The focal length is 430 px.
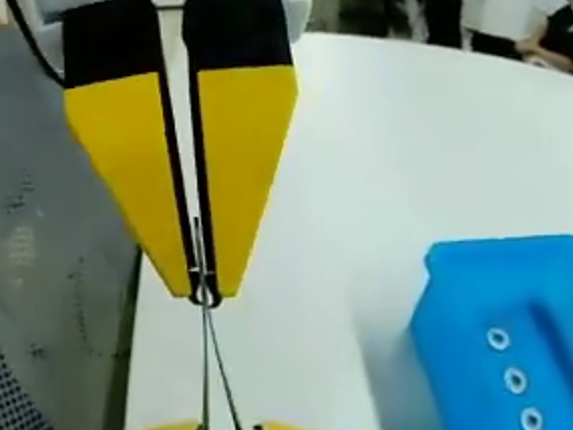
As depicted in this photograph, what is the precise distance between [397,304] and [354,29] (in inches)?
108.01

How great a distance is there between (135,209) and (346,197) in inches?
9.73

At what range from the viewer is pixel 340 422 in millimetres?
177

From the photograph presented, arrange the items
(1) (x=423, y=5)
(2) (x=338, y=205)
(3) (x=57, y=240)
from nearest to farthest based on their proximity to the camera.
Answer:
(3) (x=57, y=240) → (2) (x=338, y=205) → (1) (x=423, y=5)

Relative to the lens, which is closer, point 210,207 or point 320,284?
point 210,207

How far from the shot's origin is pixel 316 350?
0.681 ft

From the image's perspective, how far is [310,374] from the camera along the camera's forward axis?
196 millimetres

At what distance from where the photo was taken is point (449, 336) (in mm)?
177

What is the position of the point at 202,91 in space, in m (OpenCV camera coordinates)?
(-0.016, -0.025, 0.081)

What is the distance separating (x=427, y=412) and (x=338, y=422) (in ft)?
0.15

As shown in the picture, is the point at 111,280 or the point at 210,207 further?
the point at 111,280

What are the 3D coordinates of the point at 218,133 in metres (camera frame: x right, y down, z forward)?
(-0.013, -0.016, 0.082)

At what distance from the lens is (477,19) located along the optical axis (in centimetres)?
396.8

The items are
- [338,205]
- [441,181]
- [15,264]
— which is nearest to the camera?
[15,264]

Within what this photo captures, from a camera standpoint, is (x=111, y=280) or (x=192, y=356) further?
(x=111, y=280)

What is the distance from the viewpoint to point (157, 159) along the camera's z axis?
7.9 centimetres

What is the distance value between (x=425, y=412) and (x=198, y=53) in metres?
0.19

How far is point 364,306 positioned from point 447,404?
0.08 metres

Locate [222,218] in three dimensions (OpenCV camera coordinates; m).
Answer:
(-0.013, 0.001, 0.082)

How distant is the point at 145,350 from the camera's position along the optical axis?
19.2 cm

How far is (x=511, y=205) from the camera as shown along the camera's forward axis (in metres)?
0.33

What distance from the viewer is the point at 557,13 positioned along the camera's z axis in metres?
1.67

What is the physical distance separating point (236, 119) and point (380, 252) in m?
0.21
